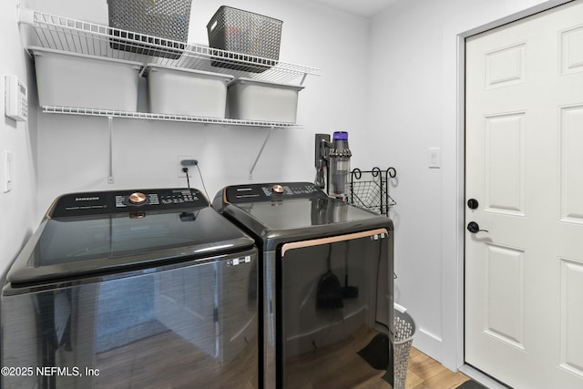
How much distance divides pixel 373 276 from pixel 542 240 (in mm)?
1019

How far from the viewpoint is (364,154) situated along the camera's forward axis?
2.64 meters

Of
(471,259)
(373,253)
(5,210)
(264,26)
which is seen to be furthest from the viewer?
(471,259)

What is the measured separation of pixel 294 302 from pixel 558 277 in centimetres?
142

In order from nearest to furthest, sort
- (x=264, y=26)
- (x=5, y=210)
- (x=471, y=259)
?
(x=5, y=210) → (x=264, y=26) → (x=471, y=259)

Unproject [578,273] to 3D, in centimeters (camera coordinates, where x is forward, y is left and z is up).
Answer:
(157, -142, -39)

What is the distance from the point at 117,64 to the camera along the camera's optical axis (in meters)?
1.42

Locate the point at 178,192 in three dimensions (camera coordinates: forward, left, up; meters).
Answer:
(1.60, 0.57, 0.01)

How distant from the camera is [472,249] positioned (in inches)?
79.4

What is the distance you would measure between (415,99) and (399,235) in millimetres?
1003

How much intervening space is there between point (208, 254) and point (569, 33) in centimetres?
196

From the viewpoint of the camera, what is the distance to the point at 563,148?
1595 mm

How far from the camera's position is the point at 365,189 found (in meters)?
2.59

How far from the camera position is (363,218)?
1426 mm

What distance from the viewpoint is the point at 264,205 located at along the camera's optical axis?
1.63 meters

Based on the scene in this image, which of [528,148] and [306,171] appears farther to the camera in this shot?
[306,171]

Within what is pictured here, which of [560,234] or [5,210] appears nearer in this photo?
[5,210]

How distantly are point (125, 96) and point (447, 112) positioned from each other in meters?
1.85

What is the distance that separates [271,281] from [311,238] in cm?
23

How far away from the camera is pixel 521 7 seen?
5.38ft

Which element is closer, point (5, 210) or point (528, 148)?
point (5, 210)

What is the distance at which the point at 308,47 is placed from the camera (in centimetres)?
230

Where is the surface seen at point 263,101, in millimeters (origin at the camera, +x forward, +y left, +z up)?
(1789, 156, 522)
